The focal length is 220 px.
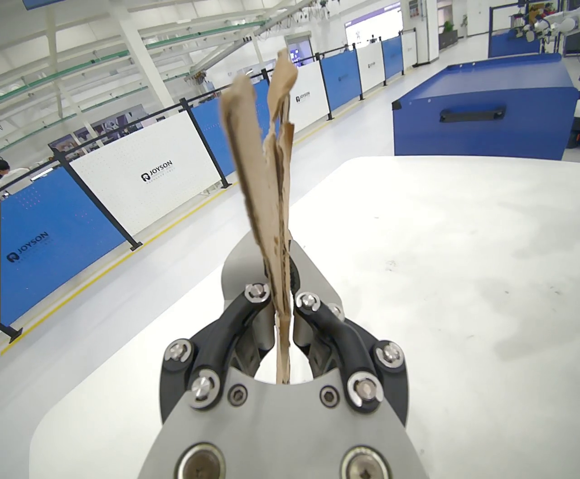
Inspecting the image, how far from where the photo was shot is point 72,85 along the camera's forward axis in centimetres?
326.4

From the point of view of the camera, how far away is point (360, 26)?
16.017ft

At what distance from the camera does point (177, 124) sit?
2.437 meters

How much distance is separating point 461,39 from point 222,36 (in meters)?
5.958

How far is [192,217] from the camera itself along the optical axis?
2.553 m

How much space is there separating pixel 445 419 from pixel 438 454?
3.0cm

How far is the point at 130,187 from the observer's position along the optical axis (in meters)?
2.270

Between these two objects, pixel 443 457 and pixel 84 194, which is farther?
pixel 84 194

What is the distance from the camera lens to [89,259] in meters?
2.158

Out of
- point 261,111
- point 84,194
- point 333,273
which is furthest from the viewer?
point 261,111

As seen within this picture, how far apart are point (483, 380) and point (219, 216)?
7.687ft

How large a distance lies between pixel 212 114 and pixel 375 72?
3.835m

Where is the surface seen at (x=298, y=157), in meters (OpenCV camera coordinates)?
(0.225, -1.226, 3.026)

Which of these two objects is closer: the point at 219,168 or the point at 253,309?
the point at 253,309

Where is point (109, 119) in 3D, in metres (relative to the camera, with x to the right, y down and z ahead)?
(-3.052, -2.222, 3.615)

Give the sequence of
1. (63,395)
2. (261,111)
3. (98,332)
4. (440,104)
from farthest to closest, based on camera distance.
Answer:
(261,111) > (98,332) > (63,395) > (440,104)

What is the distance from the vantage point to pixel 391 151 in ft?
7.256

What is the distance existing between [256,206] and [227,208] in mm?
2477

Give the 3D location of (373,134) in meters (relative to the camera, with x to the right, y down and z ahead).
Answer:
(1.191, -1.451, 2.781)

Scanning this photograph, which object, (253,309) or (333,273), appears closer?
(253,309)

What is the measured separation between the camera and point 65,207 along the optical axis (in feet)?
6.319

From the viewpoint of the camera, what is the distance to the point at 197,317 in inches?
15.02

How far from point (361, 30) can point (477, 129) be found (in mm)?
6773
